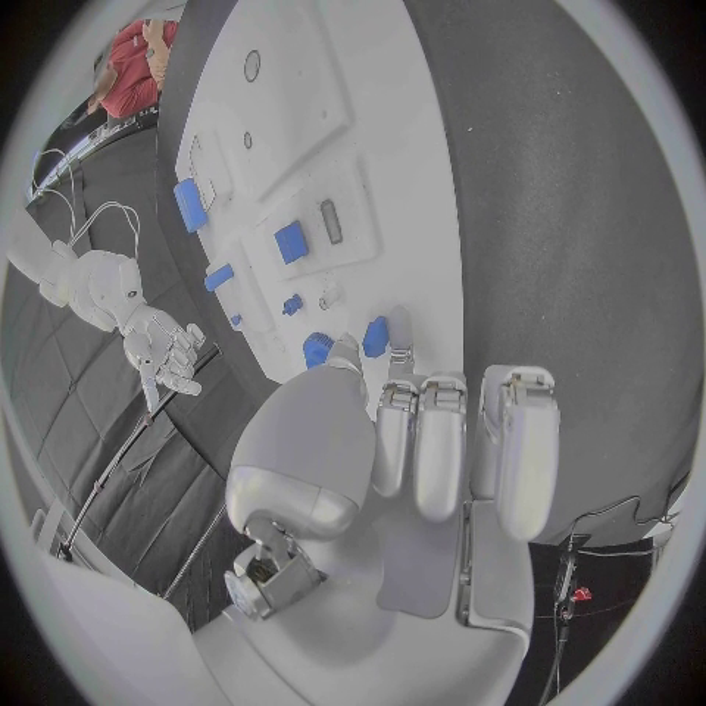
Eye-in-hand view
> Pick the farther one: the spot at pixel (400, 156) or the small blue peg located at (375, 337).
The small blue peg located at (375, 337).
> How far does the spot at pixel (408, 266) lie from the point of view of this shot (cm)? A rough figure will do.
12 centimeters.
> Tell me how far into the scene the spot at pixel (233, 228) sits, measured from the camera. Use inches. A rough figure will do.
8 inches.
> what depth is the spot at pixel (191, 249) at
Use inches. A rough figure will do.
13 inches.
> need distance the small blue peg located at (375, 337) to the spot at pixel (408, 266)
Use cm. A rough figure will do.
5 centimeters.
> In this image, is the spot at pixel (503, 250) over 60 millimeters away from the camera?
Yes.
